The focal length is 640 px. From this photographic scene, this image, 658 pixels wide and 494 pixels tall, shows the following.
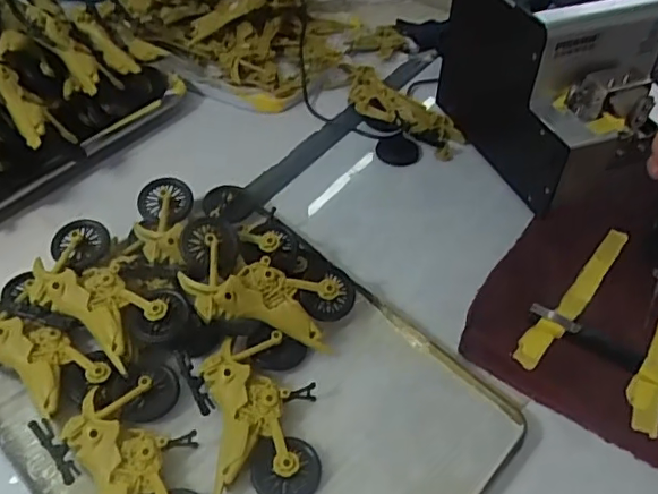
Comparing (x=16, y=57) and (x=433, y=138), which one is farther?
(x=433, y=138)

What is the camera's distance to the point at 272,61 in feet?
2.12

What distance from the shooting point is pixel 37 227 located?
50.6 centimetres

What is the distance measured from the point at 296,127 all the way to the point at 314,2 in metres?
0.20

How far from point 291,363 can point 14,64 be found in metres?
0.33

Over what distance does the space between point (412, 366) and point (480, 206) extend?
184 mm

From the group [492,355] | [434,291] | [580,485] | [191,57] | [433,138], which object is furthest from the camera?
[191,57]

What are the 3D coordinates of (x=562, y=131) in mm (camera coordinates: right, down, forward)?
(176, -87, 474)

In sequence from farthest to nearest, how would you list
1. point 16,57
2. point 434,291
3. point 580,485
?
point 16,57 → point 434,291 → point 580,485

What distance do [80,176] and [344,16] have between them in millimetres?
403

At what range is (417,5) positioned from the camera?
82.8 cm

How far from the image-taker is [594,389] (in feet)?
1.33

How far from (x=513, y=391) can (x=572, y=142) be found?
19.0cm

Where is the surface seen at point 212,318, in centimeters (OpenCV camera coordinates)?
(-7.4, 4.6, 40.8)

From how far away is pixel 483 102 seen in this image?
59.7cm

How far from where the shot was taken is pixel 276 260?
45.3 centimetres

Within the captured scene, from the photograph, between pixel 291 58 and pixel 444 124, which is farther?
pixel 291 58

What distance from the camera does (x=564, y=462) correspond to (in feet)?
1.25

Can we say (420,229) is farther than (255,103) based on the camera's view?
No

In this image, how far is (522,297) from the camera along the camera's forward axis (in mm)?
458

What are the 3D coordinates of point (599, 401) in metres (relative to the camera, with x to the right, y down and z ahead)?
(0.174, 0.099, 0.402)

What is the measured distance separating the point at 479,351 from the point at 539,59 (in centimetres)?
22.1

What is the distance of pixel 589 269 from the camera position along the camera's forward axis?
0.48 metres
